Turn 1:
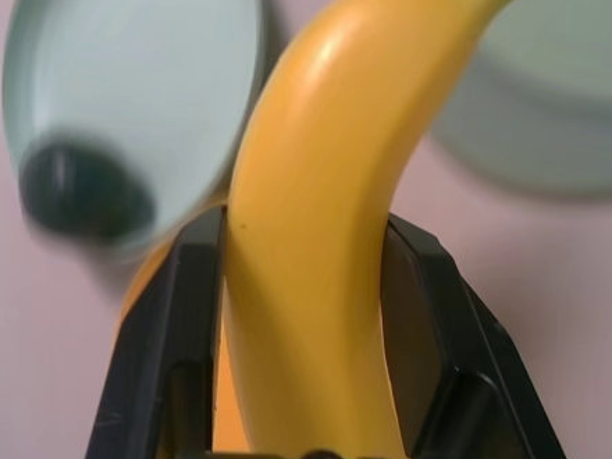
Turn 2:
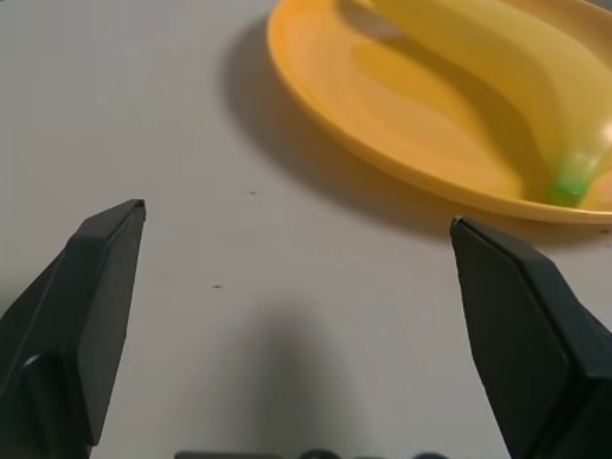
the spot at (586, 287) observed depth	0.167m.
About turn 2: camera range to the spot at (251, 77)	0.217m.
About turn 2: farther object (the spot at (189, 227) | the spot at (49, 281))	The spot at (189, 227).
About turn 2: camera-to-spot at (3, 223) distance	0.157m.
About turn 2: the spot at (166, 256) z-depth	0.156m.
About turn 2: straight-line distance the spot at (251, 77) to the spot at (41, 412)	0.165m.
